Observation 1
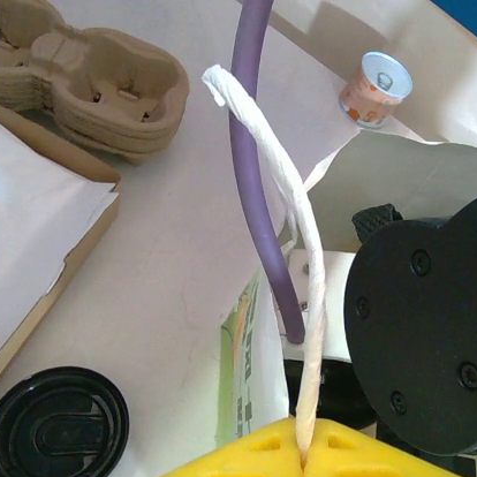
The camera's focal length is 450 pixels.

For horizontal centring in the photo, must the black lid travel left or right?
right
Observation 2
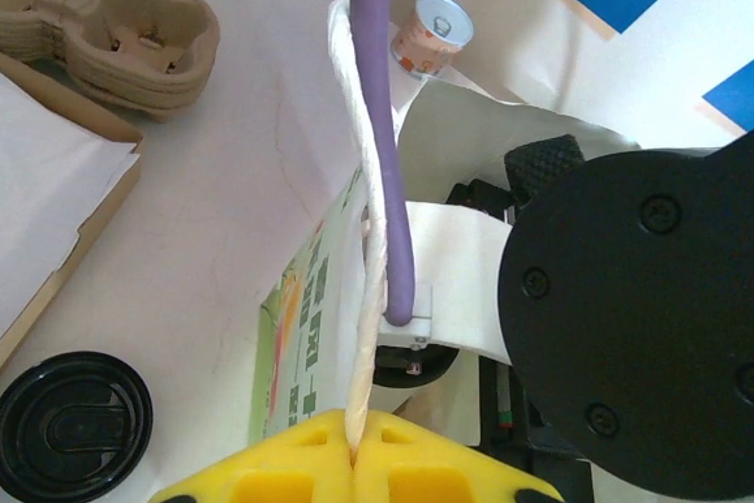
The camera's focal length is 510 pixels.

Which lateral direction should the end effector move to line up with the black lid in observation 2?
left
